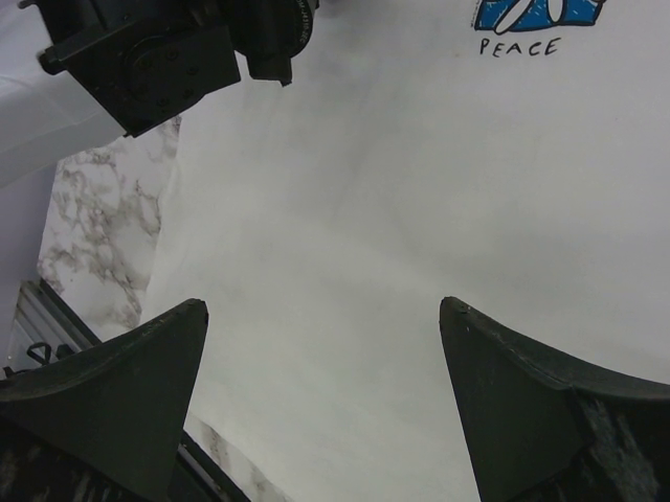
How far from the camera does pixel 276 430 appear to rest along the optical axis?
0.35 m

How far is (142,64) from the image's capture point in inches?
7.78

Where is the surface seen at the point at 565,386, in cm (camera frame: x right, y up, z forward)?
(3.9, -2.3, 6.9)

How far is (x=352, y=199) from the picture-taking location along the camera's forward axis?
32.2 centimetres

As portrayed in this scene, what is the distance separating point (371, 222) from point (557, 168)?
0.13m

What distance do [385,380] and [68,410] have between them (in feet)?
0.81

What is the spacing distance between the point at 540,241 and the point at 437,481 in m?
0.17

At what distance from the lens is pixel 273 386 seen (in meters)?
0.36

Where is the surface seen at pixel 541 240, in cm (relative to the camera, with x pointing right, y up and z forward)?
(12.1, 0.8, 24.3)

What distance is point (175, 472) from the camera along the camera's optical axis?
434 millimetres

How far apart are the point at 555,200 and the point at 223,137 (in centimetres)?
31.2

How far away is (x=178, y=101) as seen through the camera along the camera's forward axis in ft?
0.73

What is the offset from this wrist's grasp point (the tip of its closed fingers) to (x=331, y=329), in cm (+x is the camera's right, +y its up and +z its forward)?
(0.1, -4.2, 17.8)

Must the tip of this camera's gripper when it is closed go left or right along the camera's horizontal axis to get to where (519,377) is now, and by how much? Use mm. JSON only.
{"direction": "right", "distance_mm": 43}

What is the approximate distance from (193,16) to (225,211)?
0.739 ft

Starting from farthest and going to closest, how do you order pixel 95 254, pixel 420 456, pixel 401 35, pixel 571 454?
pixel 95 254 → pixel 401 35 → pixel 420 456 → pixel 571 454

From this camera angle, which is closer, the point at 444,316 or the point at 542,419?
the point at 542,419

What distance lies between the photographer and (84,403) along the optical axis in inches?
3.04

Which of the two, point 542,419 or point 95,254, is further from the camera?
point 95,254

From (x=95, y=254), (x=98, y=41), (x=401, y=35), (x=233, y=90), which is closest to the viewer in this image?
(x=98, y=41)

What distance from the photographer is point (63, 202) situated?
2.073 feet

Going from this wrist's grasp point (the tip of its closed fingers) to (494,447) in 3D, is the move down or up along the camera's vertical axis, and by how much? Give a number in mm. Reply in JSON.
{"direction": "down", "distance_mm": 27}

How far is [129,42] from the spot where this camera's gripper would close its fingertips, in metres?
0.15

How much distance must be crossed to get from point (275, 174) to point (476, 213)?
185 mm

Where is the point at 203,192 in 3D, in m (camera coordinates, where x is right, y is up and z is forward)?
(-0.140, 0.063, 0.430)

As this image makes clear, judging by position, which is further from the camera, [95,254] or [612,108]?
[95,254]

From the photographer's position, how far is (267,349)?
36.6cm
